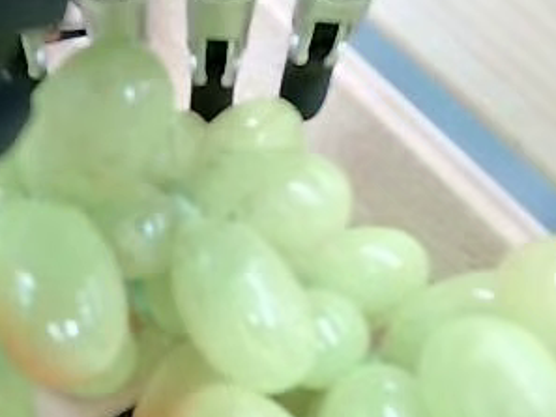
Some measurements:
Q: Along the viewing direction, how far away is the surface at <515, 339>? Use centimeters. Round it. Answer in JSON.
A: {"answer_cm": 11}
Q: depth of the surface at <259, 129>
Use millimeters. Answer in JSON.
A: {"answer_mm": 141}
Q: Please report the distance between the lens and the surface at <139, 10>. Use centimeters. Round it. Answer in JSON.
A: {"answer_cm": 13}
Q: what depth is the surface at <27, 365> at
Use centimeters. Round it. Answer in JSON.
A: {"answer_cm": 10}
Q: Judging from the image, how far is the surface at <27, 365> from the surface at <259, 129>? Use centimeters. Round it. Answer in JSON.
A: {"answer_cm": 7}
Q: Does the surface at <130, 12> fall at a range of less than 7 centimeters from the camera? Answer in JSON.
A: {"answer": false}
